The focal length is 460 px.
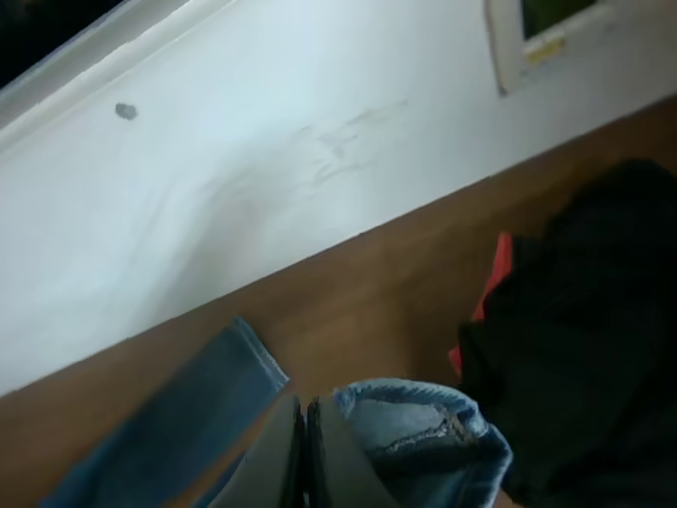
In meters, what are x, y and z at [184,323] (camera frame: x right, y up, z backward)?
(-0.246, -0.111, -0.711)

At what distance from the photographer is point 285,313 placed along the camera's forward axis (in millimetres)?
647

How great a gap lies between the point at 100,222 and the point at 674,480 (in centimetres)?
57.2

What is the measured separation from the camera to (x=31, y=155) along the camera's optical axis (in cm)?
43.0

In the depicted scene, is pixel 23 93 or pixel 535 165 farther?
pixel 535 165

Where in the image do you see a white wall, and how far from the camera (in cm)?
(210, 168), 49.9 cm

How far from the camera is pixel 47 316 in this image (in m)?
0.65

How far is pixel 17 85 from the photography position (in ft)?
1.33

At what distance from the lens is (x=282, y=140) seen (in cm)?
49.2

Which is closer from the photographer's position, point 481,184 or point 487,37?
point 487,37

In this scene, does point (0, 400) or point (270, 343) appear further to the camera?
point (0, 400)

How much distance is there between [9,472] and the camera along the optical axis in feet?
2.31

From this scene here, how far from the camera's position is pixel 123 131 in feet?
1.43

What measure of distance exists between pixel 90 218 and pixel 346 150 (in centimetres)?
30.8

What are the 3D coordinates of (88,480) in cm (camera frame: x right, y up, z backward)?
(-36.3, -32.9, -63.4)

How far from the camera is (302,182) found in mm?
552

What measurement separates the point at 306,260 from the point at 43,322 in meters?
0.41

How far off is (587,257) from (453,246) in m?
0.24
